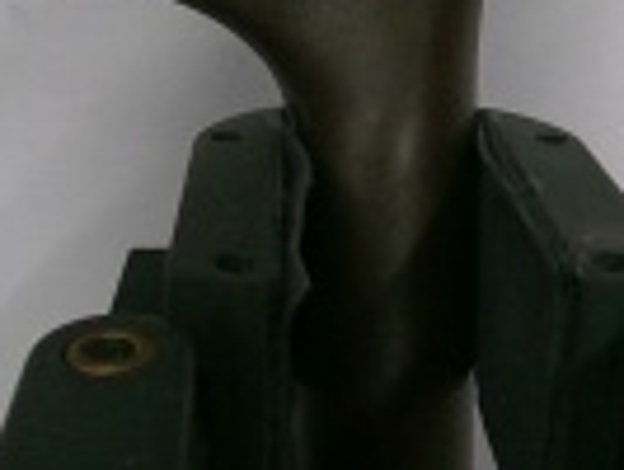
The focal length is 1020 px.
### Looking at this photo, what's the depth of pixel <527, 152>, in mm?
approx. 95 millimetres

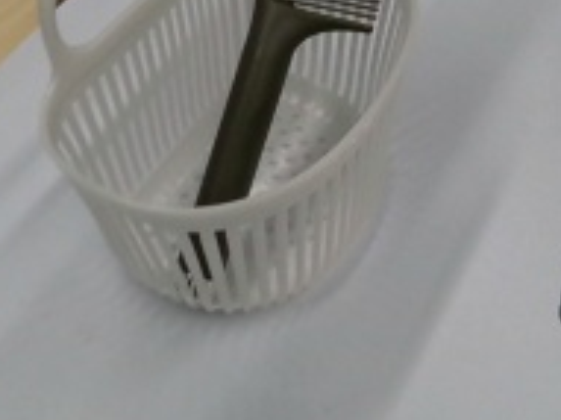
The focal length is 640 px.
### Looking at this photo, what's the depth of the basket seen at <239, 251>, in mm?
approx. 197 millimetres

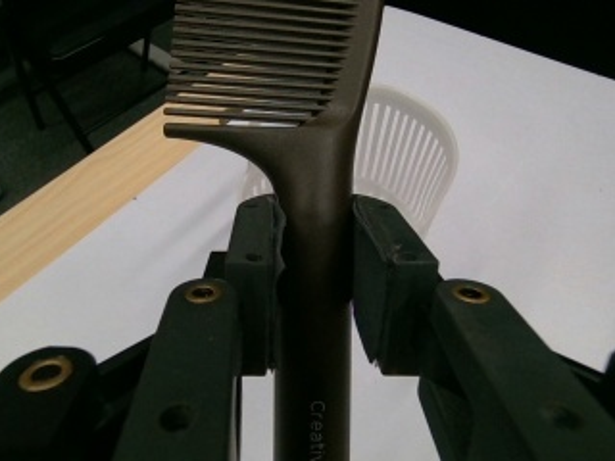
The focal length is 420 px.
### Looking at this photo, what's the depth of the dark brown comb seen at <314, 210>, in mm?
approx. 100 millimetres

